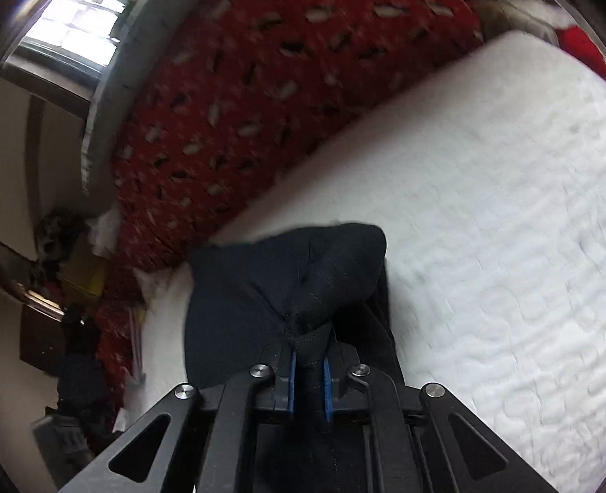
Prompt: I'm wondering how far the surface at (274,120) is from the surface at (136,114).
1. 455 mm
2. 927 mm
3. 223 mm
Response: 3

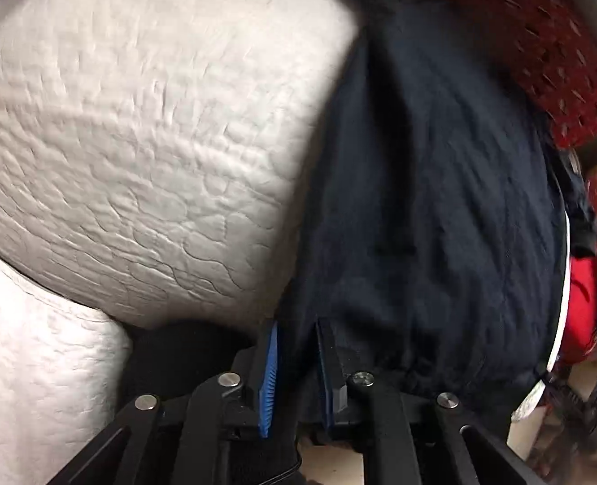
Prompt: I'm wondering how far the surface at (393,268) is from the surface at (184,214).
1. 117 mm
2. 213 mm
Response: 1

